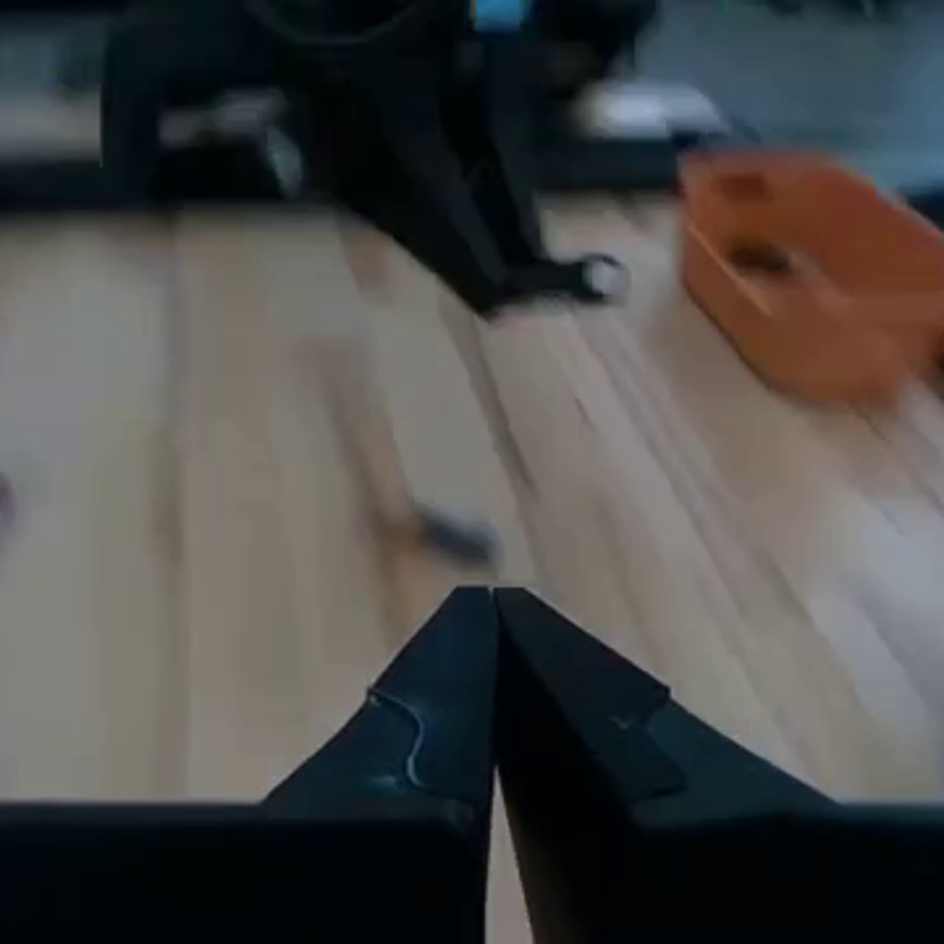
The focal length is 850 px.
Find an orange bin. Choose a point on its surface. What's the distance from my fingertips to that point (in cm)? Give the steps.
Where the fingertips would meet: at (481, 622), depth ~ 10.9 cm
Orange bin: at (861, 305), depth ~ 37.5 cm
Ahead = object depth - fingertip depth = 37.5 - 10.9 = 26.6 cm
Right of the fingertips ~ 19.4 cm
Down from the fingertips ~ -9.5 cm
Total distance = sqrt(ahead**2 + right**2 + down**2) = sqrt(26.6**2 + 19.4**2 + (-9.5)**2) = 34.3 cm
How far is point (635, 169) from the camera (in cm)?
56.2
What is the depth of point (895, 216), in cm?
43.9
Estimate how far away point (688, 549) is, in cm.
34.0
